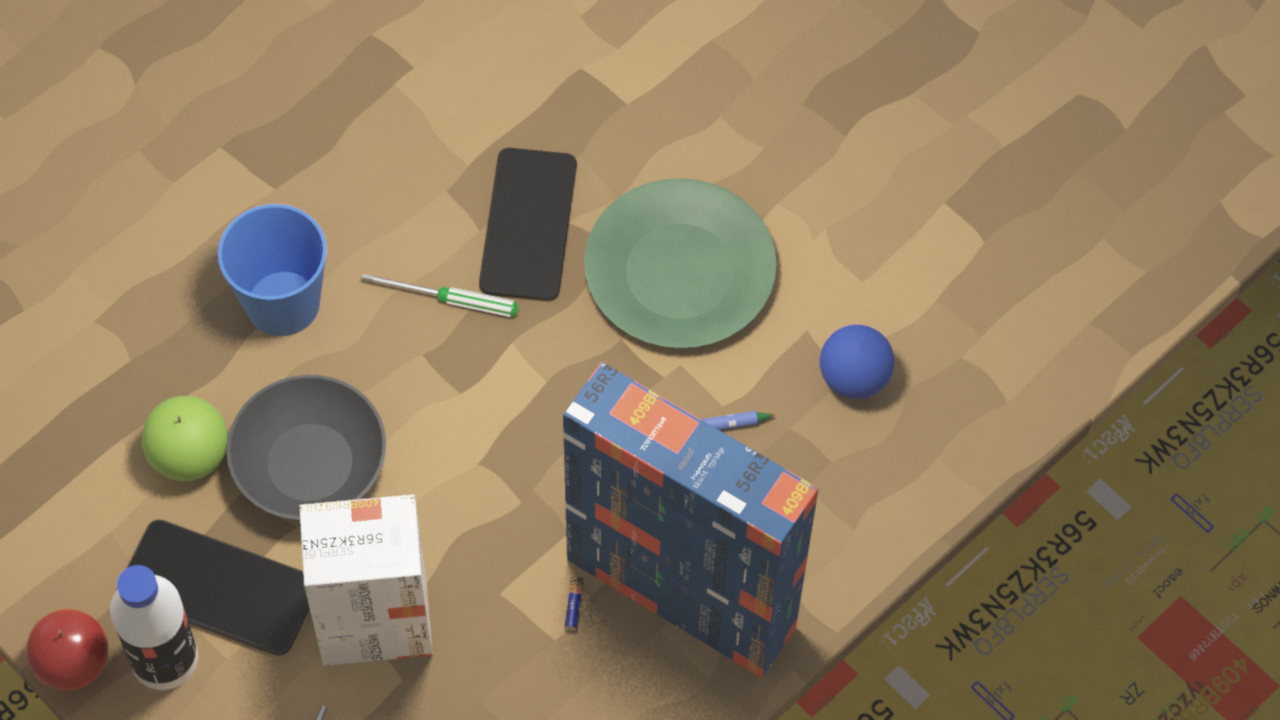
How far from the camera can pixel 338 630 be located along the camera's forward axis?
234.0 cm

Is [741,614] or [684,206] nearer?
[741,614]

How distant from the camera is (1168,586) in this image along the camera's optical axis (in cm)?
328.2

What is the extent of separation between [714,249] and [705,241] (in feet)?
0.036

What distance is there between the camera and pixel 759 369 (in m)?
2.529

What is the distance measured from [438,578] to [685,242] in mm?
374

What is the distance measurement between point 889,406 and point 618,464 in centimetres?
38.0

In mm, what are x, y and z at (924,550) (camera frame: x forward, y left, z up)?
(2457, -235, -157)

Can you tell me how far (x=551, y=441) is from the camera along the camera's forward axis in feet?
8.192

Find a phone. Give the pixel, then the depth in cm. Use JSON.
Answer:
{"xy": [227, 586], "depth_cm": 242.7}

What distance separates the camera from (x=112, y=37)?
2668mm

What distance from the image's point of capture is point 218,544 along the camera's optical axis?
2443 mm

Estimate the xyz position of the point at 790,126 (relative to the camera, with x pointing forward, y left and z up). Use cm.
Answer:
(263.5, -13.3, 20.7)

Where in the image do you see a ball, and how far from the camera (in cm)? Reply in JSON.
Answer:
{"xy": [857, 361], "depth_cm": 246.7}

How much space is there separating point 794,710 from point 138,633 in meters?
1.089

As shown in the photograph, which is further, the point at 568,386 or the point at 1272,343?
the point at 1272,343

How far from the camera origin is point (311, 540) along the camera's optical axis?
2.267 meters

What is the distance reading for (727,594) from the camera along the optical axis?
2.298 metres

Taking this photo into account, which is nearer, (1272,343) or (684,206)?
(684,206)
